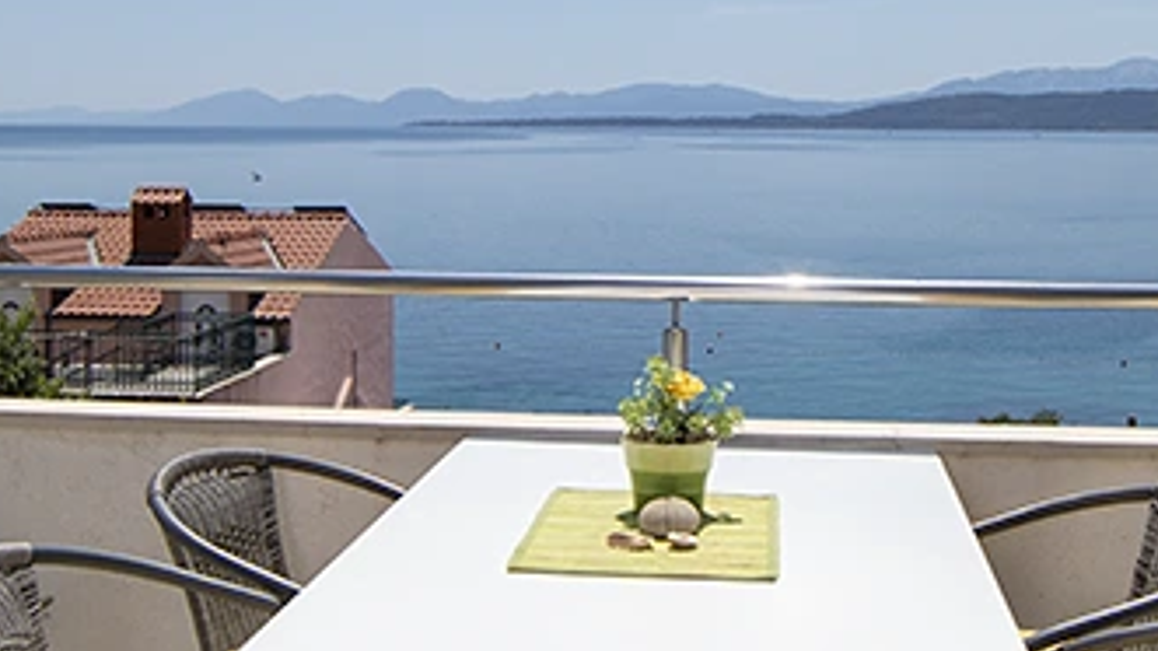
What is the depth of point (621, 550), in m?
2.556
